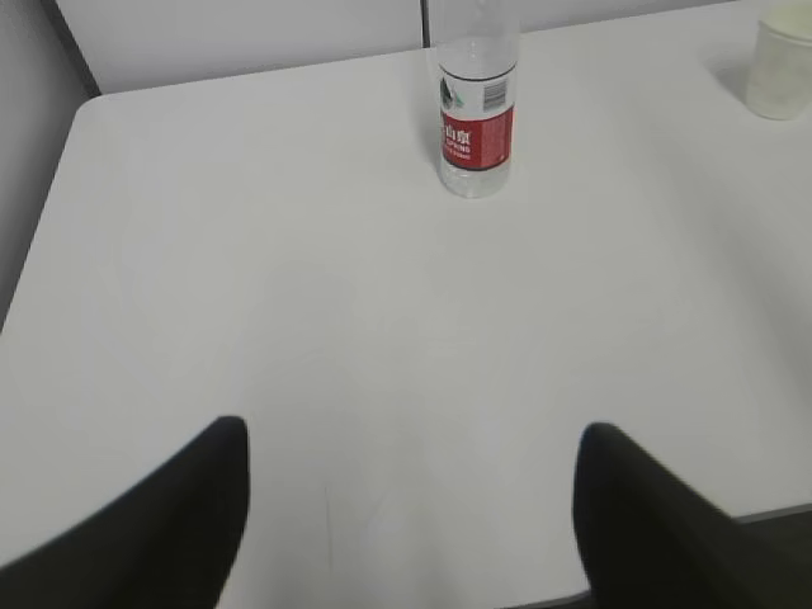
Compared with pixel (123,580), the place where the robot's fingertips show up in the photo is higher.
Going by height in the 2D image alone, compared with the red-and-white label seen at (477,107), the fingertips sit lower.
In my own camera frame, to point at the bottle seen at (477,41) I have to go up.
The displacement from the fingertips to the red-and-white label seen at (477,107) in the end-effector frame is 5 cm right, 3 cm up and 40 cm forward.
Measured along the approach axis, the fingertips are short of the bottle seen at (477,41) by 38 cm.
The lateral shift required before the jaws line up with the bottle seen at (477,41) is 5 cm right.
